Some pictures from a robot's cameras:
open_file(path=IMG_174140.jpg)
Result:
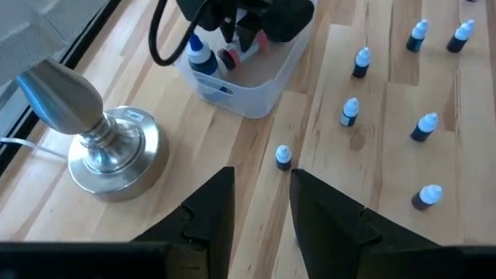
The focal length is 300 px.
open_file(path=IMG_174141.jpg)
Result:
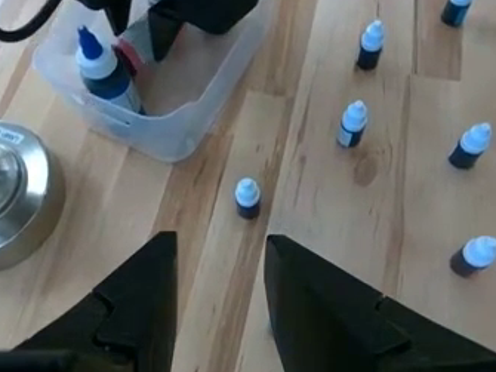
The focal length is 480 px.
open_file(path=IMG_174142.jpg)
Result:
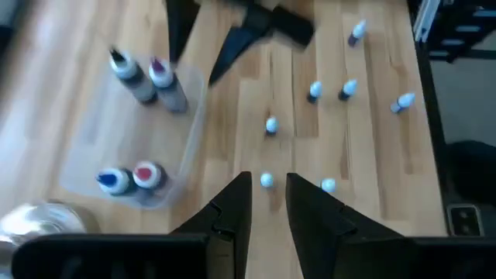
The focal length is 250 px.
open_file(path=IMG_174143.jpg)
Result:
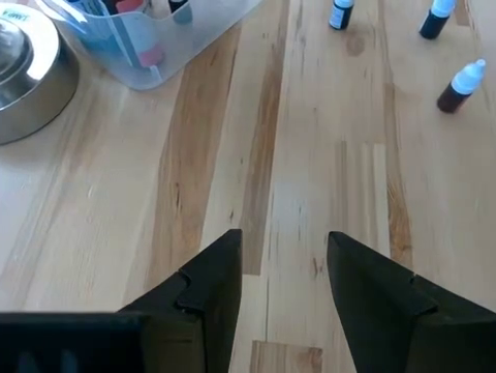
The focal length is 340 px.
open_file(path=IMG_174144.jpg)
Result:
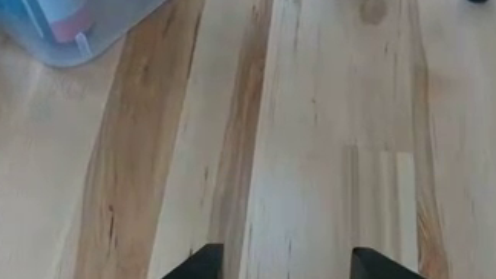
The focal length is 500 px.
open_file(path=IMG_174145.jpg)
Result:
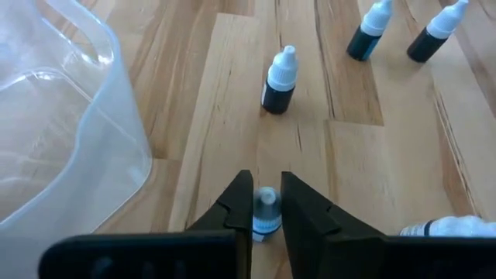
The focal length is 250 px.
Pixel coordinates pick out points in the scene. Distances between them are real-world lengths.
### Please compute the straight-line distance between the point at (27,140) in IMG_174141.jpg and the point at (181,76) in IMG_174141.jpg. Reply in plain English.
The distance from the point at (27,140) in IMG_174141.jpg to the point at (181,76) in IMG_174141.jpg is 0.155 m.

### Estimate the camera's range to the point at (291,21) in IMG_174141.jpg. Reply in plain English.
The z-distance from the camera to the point at (291,21) in IMG_174141.jpg is 0.481 m.

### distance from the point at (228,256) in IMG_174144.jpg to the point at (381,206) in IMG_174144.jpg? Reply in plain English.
A string stretched from the point at (228,256) in IMG_174144.jpg to the point at (381,206) in IMG_174144.jpg would measure 0.087 m.

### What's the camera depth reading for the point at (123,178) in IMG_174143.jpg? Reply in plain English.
The point at (123,178) in IMG_174143.jpg sits 0.265 m from the camera.

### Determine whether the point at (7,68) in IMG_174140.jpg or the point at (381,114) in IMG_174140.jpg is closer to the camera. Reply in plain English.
Weighing the point at (7,68) in IMG_174140.jpg against the point at (381,114) in IMG_174140.jpg for camera distance, the nearer is the point at (7,68) in IMG_174140.jpg.

